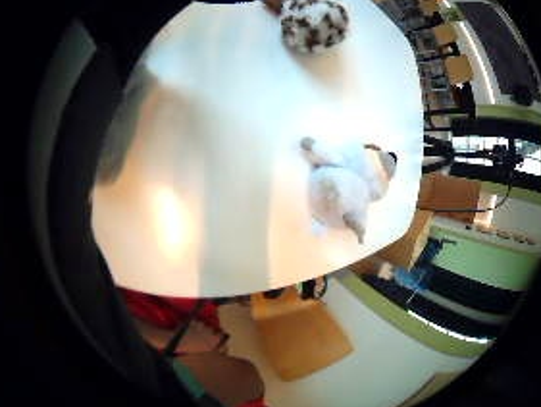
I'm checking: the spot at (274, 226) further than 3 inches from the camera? yep
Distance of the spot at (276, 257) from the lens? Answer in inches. 7.4
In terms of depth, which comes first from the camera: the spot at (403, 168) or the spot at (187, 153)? spot at (187, 153)
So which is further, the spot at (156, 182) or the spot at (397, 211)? spot at (397, 211)
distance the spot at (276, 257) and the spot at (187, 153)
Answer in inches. 6.4
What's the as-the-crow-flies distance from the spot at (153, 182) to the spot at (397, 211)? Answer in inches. 16.5
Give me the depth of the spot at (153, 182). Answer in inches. 5.0
